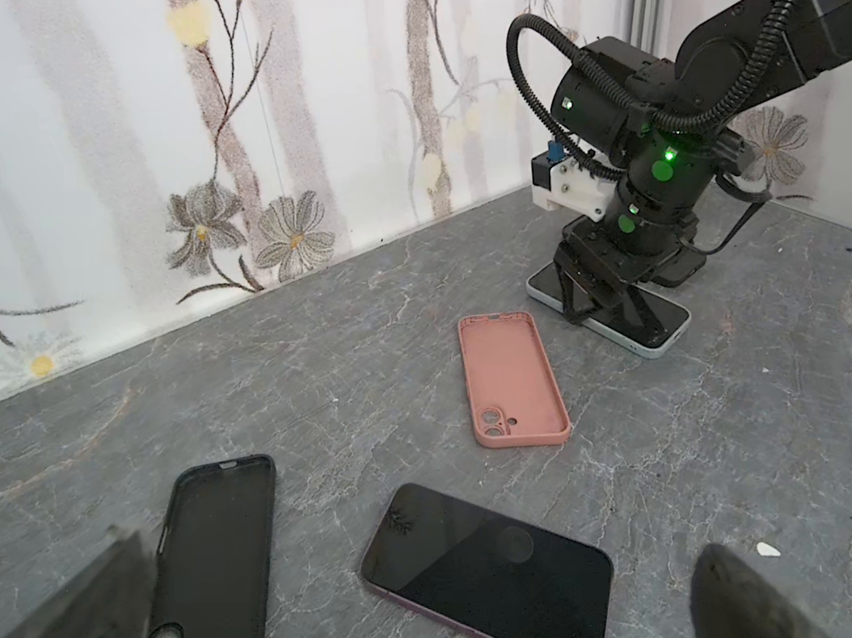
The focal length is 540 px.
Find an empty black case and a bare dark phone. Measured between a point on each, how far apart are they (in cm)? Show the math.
Empty black case: at (213, 564), depth ≈ 35.7 cm
Bare dark phone: at (491, 577), depth ≈ 33.1 cm
Difference in the image plane ≈ 17.9 cm
Depth difference = 35.7 − 33.1 = 2.6 cm
Distance = √(difference in the image plane² + depth difference²) = √(17.9² + 2.6²) = 18.1 cm
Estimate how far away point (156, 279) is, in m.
0.594
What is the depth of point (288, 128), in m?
0.623
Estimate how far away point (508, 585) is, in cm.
32.6
